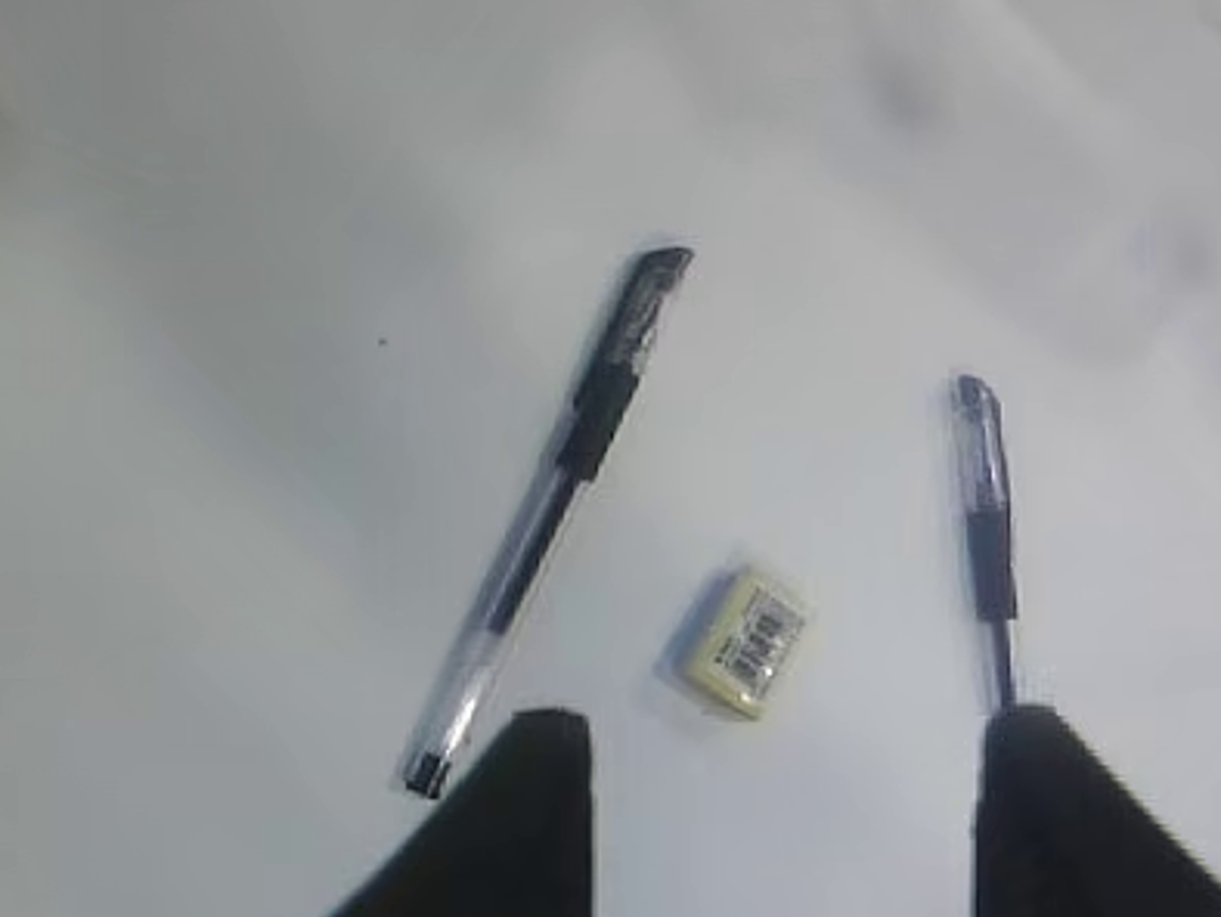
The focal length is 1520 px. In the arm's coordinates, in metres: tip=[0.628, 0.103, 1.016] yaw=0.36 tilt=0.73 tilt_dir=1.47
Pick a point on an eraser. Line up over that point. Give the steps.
Eraser: pixel (745, 642)
Where the gripper would land: (361, 828)
Error right in the image ≈ 0.086 m
Error up in the image ≈ 0.044 m
Image right, in the arm's axes = (cos(yaw), sin(yaw)) = (cos(0.36), sin(0.36)) = (0.936, 0.352)
Image up, in the arm's axes = (-sin(yaw), cos(yaw)) = (-0.352, 0.936)
Move = error right × image right + error up × image up = 0.086 × (0.936, 0.352) + 0.044 × (-0.352, 0.936) = (0.065, 0.071) m
Goal = tip + move = (0.628, 0.103) + (0.065, 0.071) = (0.693, 0.174) m
Length of the move = √(0.065² + 0.071²) = 0.096 m
Lined up before moving (within 0.02 m)? 0.096 ≥ 0.02, so no
